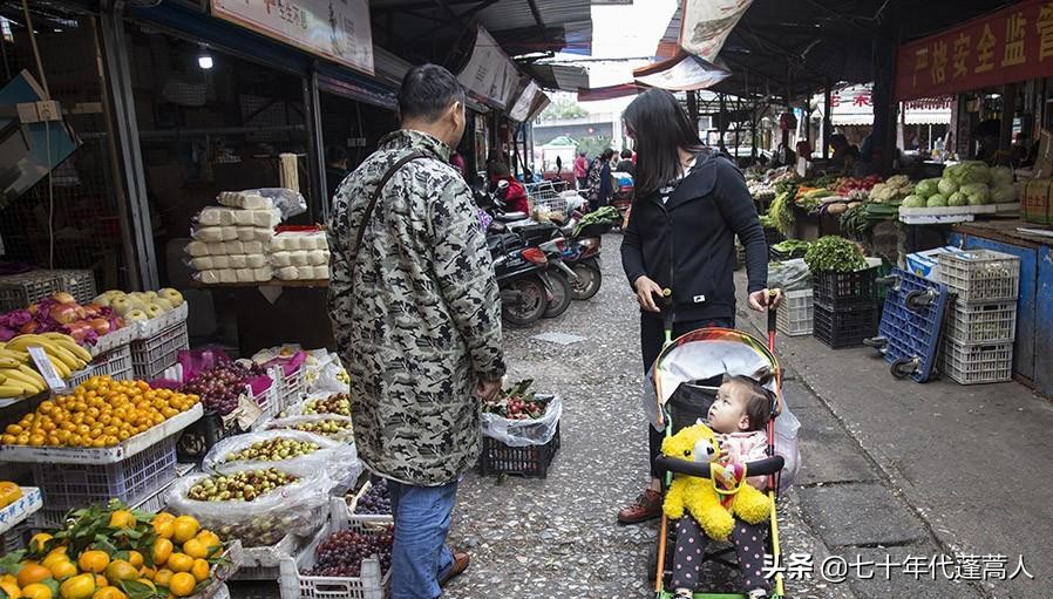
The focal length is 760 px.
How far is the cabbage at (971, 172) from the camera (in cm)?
694.1
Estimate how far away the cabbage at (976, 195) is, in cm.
667.2
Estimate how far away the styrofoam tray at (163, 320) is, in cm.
427.7
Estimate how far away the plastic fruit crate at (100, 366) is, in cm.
400.8
